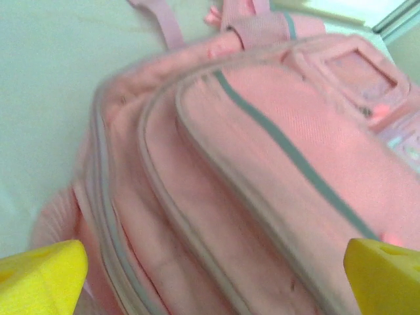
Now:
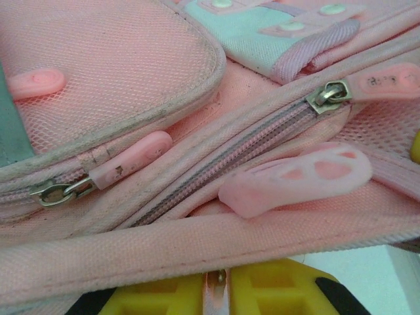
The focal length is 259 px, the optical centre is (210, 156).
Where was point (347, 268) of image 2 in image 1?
out of view
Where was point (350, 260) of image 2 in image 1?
out of view
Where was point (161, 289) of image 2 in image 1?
on the gripper
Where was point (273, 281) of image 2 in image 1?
on the gripper
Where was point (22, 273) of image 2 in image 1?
out of view
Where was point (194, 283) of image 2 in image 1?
on the gripper
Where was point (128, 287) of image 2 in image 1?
on the gripper
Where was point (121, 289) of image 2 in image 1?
on the gripper
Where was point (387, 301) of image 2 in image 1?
out of view
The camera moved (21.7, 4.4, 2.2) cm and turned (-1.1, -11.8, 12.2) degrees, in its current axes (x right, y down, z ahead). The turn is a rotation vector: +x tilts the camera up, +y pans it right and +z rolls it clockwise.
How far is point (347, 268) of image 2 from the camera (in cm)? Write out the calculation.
Match in image 1: out of view, so can't triangulate
Estimated depth ≈ 20.6 cm
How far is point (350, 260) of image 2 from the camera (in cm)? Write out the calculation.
Match in image 1: out of view, so can't triangulate
Estimated depth ≈ 20.9 cm
